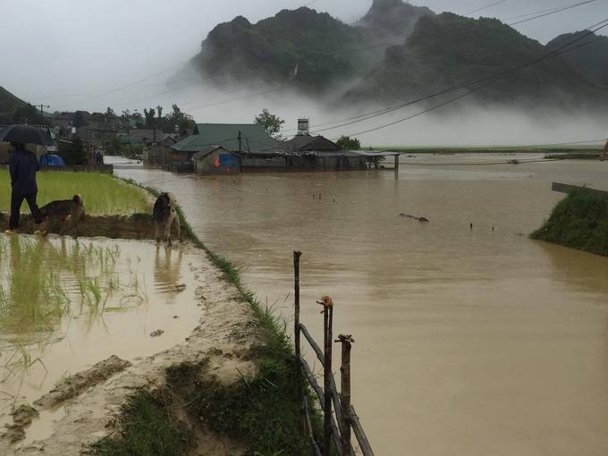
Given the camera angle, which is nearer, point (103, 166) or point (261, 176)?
point (103, 166)

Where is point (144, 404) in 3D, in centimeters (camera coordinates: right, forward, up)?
(-84, 314, -93)

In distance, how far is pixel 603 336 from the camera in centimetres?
674

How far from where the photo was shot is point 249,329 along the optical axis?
4289 mm

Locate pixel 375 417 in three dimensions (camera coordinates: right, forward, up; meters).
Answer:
(0.54, 4.48, -1.42)

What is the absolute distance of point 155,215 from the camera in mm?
9297

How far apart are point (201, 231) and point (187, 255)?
7.34 m

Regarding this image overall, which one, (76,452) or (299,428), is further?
(299,428)

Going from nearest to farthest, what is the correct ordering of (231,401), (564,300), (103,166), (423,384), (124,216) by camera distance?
(231,401) → (423,384) → (564,300) → (124,216) → (103,166)

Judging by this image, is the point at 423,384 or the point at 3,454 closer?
the point at 3,454

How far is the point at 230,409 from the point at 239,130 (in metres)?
49.5

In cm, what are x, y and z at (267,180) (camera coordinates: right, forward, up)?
(-234, 3859, 309)

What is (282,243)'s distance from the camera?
13.5 metres

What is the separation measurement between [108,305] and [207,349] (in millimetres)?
1929

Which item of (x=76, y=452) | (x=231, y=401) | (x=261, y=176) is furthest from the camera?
(x=261, y=176)

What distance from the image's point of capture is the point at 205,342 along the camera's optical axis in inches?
161

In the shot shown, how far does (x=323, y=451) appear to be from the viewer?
10.7ft

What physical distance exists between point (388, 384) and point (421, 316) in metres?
2.23

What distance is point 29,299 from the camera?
211 inches

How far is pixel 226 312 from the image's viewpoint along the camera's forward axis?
495 cm

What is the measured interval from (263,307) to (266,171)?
129ft

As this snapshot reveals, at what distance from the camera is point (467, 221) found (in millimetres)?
18266

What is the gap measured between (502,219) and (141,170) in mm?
34905
